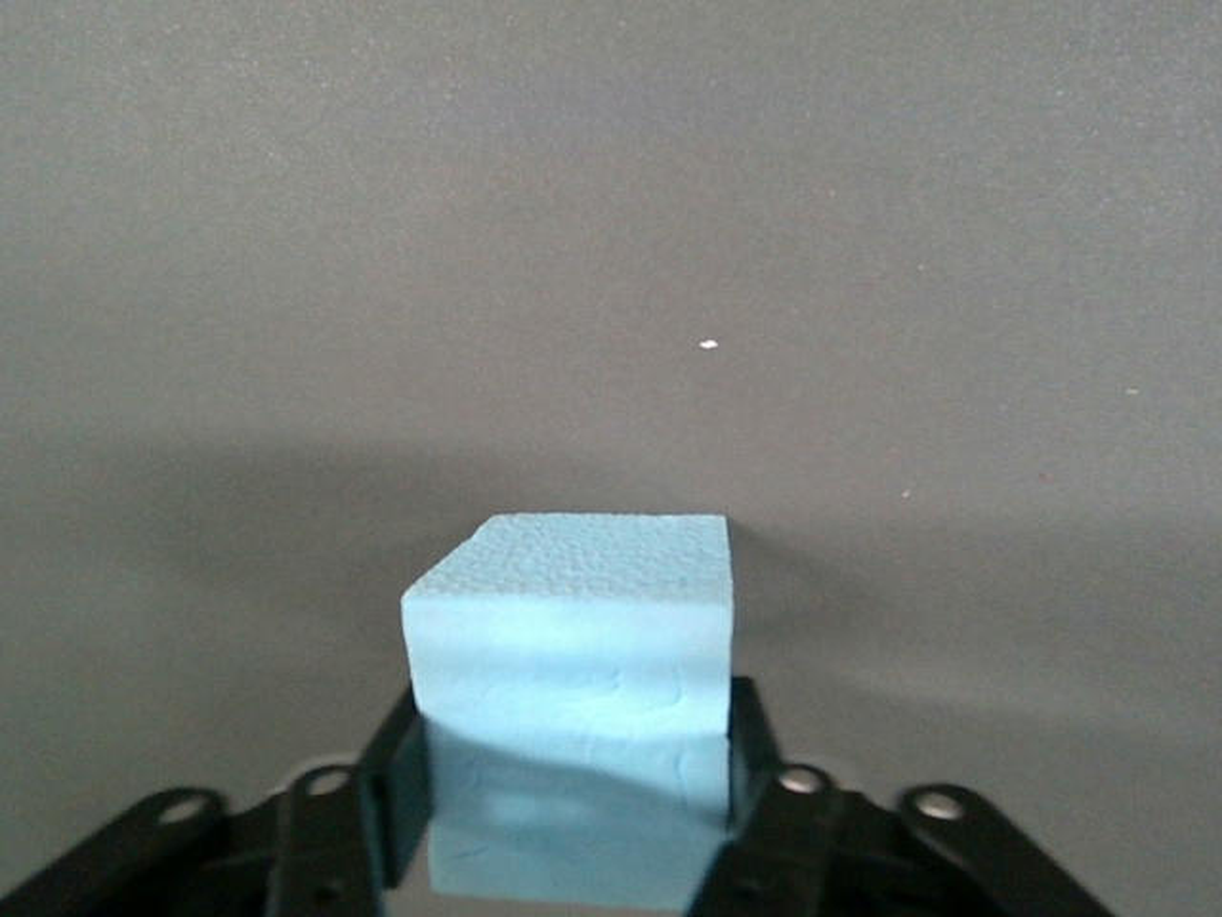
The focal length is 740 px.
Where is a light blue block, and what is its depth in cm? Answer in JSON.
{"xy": [569, 635], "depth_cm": 13.2}
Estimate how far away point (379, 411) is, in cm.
18.8
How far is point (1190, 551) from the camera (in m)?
0.173
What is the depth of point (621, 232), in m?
0.174
